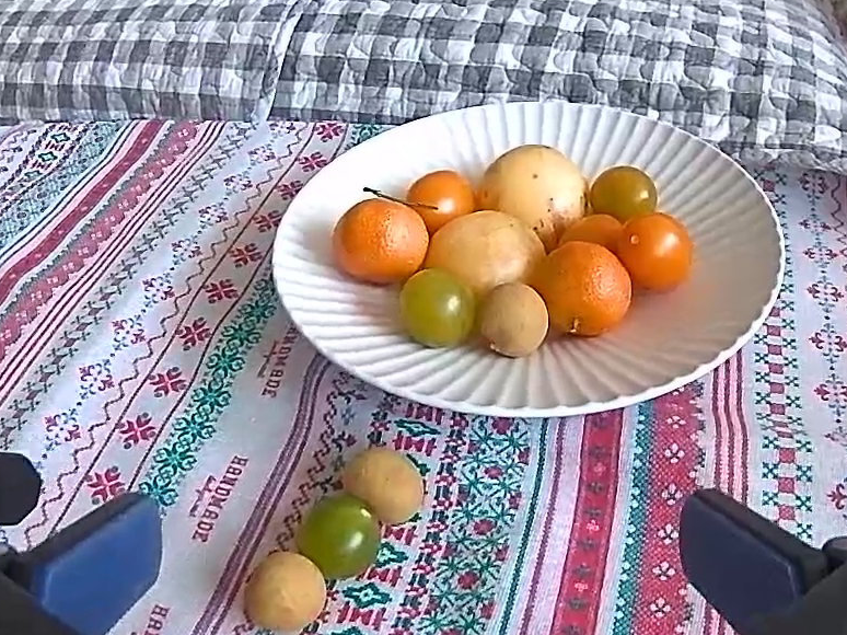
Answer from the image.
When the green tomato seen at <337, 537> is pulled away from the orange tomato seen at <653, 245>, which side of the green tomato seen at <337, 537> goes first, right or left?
left
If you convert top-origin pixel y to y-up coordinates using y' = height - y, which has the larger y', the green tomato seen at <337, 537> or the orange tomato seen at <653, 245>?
the orange tomato
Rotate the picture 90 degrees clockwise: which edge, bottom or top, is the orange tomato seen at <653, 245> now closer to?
bottom
